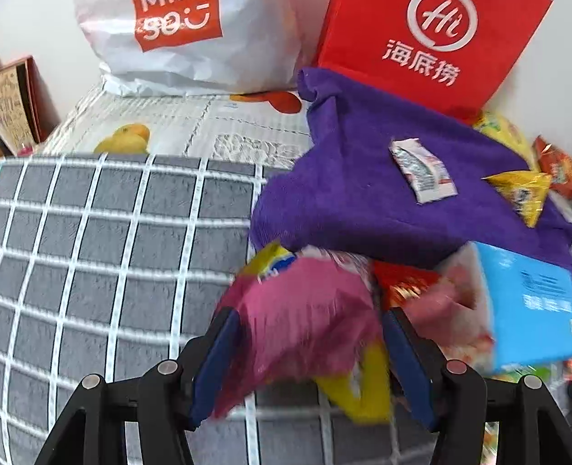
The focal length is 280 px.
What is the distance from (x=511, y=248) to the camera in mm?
230

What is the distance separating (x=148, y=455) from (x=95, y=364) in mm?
119

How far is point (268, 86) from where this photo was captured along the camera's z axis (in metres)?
0.293

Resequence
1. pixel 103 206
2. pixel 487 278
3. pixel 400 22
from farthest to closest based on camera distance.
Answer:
pixel 400 22 > pixel 103 206 > pixel 487 278

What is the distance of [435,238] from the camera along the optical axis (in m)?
0.172

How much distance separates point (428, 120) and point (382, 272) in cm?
23.4

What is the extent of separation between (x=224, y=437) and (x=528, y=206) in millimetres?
386

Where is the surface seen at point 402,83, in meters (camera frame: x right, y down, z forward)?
(0.135, -0.181, 0.280)

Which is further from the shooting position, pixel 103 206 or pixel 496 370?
pixel 103 206

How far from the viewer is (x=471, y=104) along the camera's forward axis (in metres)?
0.277

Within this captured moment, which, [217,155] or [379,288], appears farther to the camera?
[217,155]

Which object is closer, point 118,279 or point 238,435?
point 238,435

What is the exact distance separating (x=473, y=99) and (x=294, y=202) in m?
0.297

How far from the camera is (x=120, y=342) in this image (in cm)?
13.4

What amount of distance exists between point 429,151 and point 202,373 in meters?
0.314

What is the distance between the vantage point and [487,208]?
0.257 metres

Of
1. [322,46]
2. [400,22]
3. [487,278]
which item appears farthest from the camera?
[322,46]

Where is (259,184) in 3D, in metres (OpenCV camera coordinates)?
(-0.020, -0.035, 0.205)

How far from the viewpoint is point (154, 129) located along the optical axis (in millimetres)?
235

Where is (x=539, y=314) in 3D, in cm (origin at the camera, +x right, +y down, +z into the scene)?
(17.1, 5.6, 12.6)

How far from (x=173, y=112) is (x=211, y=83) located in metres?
0.052

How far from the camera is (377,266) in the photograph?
0.599 feet

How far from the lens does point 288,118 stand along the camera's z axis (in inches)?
10.92
